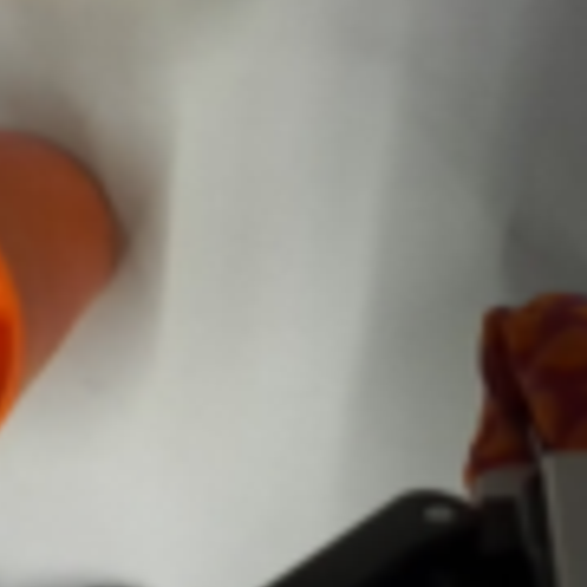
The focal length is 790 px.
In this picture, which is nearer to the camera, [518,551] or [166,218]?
[518,551]

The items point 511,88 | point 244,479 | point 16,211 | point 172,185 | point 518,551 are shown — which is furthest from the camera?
point 244,479

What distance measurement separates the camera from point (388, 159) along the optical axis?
21.8cm

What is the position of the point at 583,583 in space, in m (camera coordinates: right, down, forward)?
(0.032, 0.032, 0.082)

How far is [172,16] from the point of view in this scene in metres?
0.218

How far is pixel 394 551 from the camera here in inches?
3.90

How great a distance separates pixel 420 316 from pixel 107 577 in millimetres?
137

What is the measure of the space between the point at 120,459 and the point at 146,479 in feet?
0.033

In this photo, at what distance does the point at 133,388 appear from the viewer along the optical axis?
24.9 cm

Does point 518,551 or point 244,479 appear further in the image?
point 244,479

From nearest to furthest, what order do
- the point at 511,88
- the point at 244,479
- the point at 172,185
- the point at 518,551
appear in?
the point at 518,551, the point at 511,88, the point at 172,185, the point at 244,479

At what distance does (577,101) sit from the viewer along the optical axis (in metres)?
0.205

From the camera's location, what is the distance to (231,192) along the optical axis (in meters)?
0.228

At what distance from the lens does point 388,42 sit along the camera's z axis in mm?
210

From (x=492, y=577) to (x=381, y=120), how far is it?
0.140 m

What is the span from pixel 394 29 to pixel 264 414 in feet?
0.386

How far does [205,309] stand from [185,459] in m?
0.050

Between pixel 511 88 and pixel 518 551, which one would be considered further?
pixel 511 88

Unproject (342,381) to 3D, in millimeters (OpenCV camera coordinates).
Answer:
(15, 27, 238)

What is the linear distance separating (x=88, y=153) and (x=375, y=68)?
0.271ft

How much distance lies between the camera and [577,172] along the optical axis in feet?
0.688

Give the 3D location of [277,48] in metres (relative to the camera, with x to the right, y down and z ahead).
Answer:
(-0.003, -0.065, 0.216)

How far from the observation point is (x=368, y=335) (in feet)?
0.762
